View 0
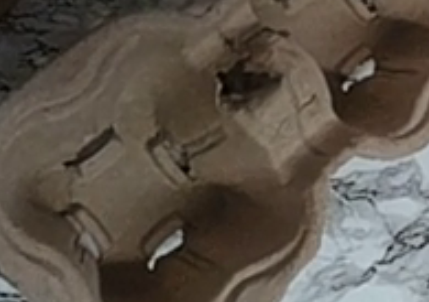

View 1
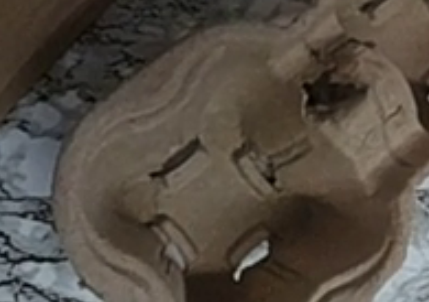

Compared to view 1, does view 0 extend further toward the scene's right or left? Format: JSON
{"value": "right"}
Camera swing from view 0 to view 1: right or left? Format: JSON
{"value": "left"}
